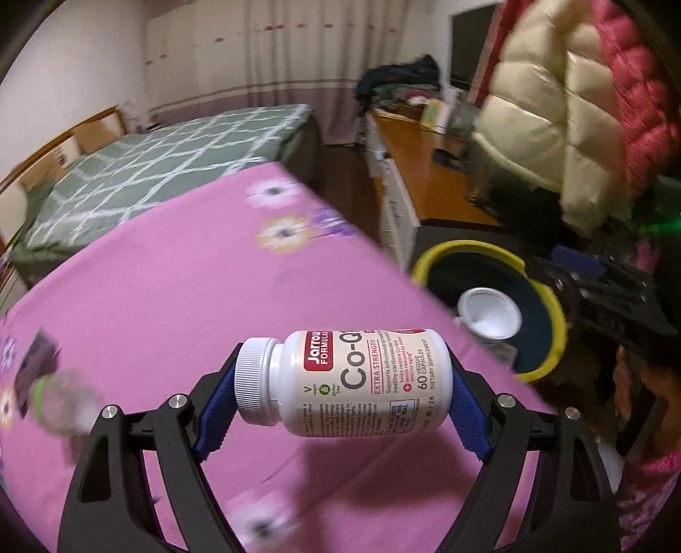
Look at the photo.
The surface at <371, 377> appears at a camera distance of 3 inches.
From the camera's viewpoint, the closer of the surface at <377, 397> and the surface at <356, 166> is the surface at <377, 397>.
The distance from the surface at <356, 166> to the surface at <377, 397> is 101 inches.
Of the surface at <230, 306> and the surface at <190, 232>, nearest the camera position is the surface at <230, 306>.
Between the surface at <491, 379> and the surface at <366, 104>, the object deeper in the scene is the surface at <366, 104>.
